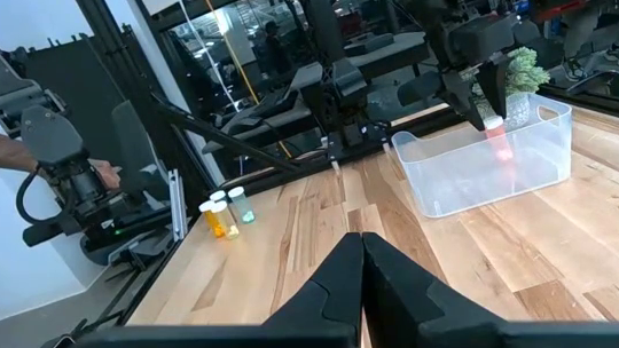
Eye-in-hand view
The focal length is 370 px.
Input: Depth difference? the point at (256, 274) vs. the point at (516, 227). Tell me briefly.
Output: Just about 11.4 cm.
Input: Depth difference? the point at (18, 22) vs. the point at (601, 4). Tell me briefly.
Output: Just about 81.0 cm.
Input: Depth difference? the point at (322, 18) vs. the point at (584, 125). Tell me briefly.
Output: Just about 15.2 cm.
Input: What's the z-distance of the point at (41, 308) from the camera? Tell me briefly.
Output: 277.3 cm, roughly.
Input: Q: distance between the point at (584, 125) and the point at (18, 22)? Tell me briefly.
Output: approx 358.1 cm
